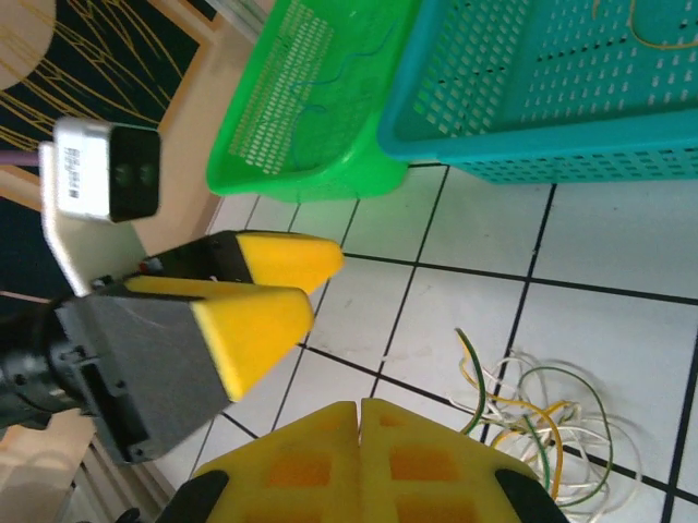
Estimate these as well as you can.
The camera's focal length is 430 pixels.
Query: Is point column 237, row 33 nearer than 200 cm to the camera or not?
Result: Yes
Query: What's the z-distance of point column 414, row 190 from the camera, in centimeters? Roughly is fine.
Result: 41 cm
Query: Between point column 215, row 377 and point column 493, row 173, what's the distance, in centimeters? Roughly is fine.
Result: 26 cm
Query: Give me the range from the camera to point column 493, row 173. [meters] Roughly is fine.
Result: 0.31 m
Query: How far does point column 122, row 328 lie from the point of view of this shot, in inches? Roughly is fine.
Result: 5 in
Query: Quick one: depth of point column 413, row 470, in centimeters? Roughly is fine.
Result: 7 cm
